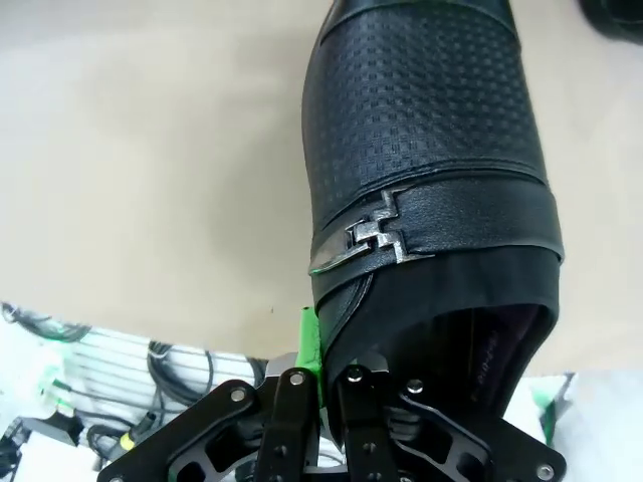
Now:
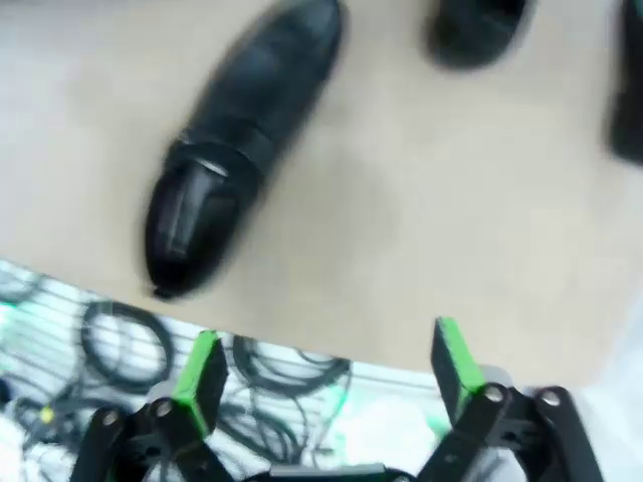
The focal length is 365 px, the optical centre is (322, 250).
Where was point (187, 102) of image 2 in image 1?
[290, 88]
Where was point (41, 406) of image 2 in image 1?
[119, 434]
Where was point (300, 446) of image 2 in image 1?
hidden
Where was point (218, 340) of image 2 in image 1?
on the gripper
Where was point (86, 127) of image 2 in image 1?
[133, 140]
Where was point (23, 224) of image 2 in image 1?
[69, 277]
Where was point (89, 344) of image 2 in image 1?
[167, 369]
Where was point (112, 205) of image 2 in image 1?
[194, 242]
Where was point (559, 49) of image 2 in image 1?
out of view
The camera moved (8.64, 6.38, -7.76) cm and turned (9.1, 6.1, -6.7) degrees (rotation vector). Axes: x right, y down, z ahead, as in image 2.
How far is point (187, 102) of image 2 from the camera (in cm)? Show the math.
Same point in image 1: (290, 88)
Lens distortion: too large to triangulate
Depth ~ 28.5 cm
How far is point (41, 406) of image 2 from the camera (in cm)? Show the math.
Same point in image 1: (119, 434)
Lens distortion: too large to triangulate
Depth ~ 54.2 cm
